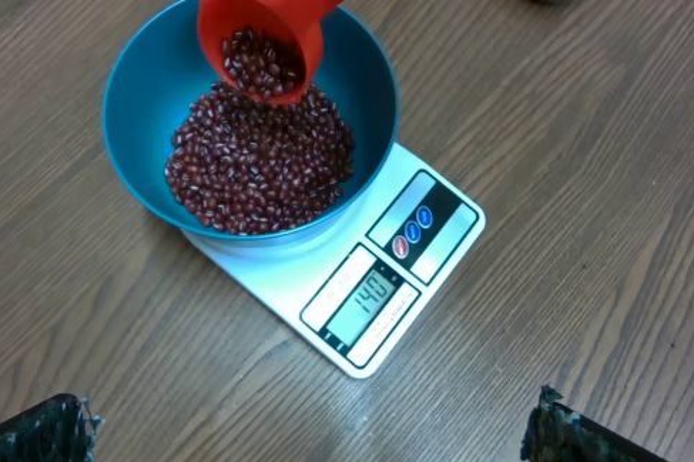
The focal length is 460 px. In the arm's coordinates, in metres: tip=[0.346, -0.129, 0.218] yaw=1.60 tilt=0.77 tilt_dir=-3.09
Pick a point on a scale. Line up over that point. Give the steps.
Scale: at (404, 271)
Going straight down, the gripper lands at: (317, 412)
Error right in the picture ≈ 0.060 m
Error up in the picture ≈ 0.092 m
Picture right, in the arm's axes = (cos(yaw), sin(yaw)) = (cos(1.60), sin(1.60)) = (-0.029, 1.000)
Picture up, in the arm's axes = (-sin(yaw), cos(yaw)) = (-1.000, -0.029)
Move = error right × picture right + error up × picture up = 0.060 × (-0.029, 1.000) + 0.092 × (-1.000, -0.029) = (-0.094, 0.057) m
Target = tip + move = (0.346, -0.129) + (-0.094, 0.057) = (0.252, -0.072) m
Length of the move = √((-0.094)² + 0.057²) = 0.110 m
Lined up already (within 0.02 m)? 0.110 ≥ 0.02, so no
